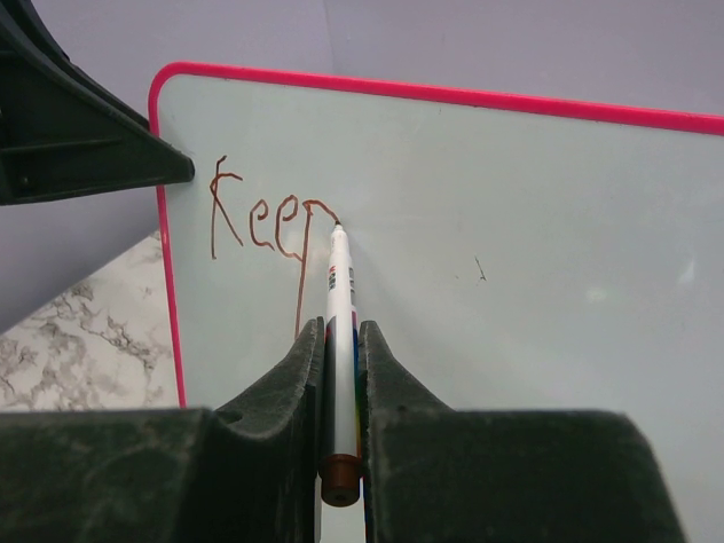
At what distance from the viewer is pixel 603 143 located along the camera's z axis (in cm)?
15.5

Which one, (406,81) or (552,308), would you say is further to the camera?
(406,81)

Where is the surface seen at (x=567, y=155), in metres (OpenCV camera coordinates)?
(0.075, -0.042, 0.162)

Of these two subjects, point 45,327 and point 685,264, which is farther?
point 45,327

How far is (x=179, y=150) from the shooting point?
0.236 meters

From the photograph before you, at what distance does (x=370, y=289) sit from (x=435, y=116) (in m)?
0.084

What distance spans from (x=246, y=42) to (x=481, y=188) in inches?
22.47

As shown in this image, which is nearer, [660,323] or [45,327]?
[660,323]

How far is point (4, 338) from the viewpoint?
50.0cm

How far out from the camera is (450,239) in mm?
193

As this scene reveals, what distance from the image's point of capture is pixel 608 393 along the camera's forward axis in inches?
7.62

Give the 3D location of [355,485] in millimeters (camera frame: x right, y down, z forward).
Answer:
(-1, 44, 91)

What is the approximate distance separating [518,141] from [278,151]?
0.108 meters

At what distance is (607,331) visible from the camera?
0.596 ft

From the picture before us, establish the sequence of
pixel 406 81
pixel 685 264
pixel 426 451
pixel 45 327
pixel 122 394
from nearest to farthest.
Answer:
pixel 426 451, pixel 685 264, pixel 122 394, pixel 45 327, pixel 406 81

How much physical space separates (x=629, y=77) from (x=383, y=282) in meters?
0.434

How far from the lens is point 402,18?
62.0 cm

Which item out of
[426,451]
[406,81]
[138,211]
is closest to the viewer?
[426,451]

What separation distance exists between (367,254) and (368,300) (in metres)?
0.023

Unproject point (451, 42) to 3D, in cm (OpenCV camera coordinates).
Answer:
(11.9, -30.3, 59.1)

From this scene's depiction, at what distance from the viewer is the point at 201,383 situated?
29.2 centimetres

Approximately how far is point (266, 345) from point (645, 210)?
196 millimetres

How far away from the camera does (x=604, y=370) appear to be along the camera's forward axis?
0.190m
